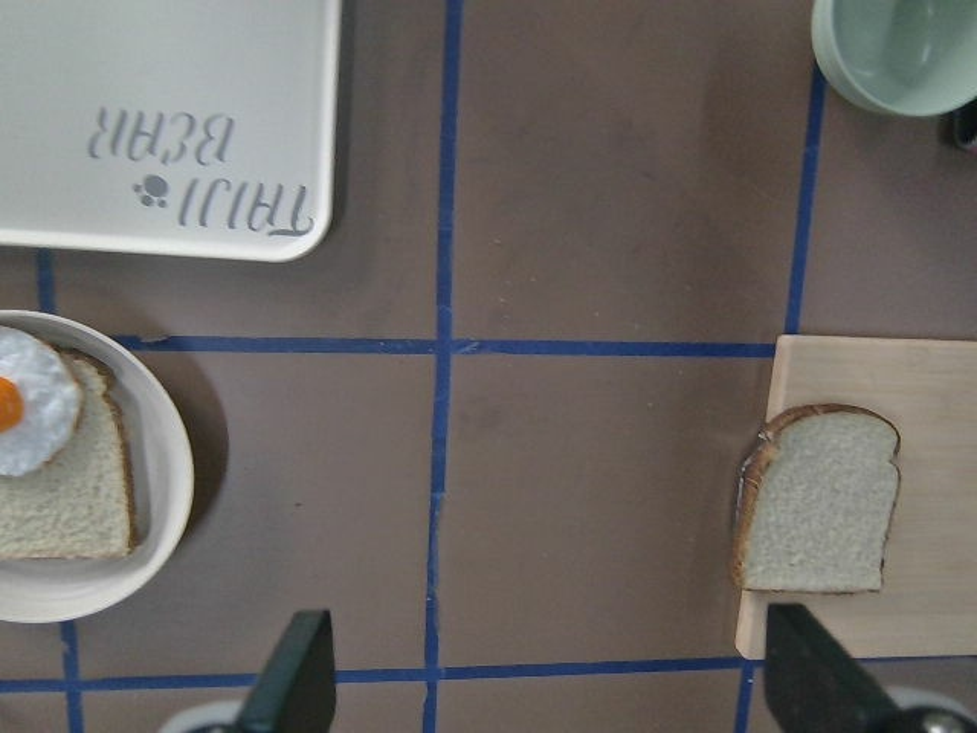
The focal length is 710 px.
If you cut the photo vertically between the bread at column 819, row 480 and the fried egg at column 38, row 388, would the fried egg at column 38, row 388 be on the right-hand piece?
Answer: No.
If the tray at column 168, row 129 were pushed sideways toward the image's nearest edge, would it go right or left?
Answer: Left.
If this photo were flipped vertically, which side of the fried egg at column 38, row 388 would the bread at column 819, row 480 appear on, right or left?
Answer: Right.
